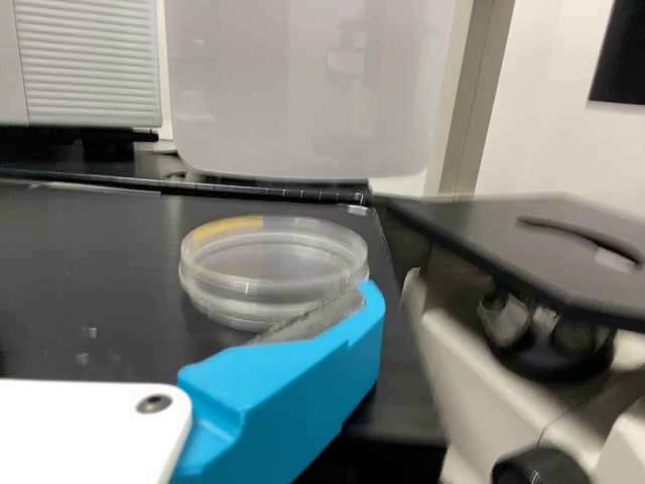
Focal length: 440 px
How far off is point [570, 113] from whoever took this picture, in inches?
29.7 in
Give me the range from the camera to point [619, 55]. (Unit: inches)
9.3 in
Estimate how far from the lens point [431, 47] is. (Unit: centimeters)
42.2 cm
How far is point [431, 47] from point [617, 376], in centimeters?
31.6 cm
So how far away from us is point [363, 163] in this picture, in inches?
18.2 in
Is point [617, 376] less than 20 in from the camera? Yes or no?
Yes
